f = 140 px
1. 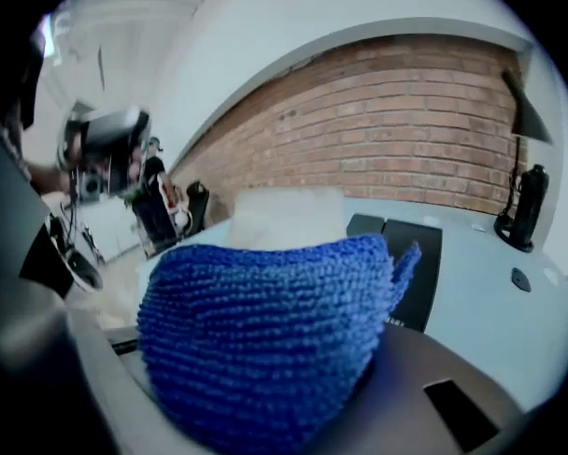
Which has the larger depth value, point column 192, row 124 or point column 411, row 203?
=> Point column 192, row 124
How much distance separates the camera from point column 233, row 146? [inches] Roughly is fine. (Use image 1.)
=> Roughly 39 inches
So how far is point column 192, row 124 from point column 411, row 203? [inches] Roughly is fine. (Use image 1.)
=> Roughly 66 inches
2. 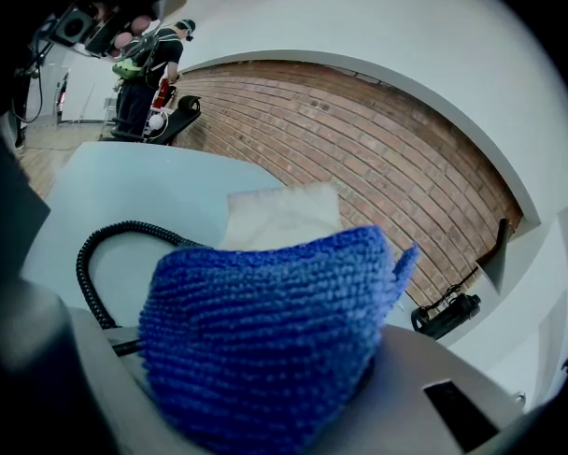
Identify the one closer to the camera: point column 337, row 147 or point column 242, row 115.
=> Point column 337, row 147
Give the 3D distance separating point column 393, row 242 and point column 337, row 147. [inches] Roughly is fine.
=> Roughly 19 inches
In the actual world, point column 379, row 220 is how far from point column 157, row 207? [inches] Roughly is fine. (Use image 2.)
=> Roughly 27 inches
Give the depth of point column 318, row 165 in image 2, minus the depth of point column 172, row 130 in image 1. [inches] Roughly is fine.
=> -29 inches
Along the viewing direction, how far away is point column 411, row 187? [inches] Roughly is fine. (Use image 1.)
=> Roughly 17 inches
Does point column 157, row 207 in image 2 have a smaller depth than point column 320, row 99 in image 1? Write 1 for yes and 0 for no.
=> 1
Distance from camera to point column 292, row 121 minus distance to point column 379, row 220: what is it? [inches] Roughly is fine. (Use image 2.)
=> Roughly 5 inches
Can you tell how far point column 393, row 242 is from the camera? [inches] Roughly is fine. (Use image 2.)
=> Roughly 20 inches
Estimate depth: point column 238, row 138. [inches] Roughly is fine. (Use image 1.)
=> Roughly 36 inches
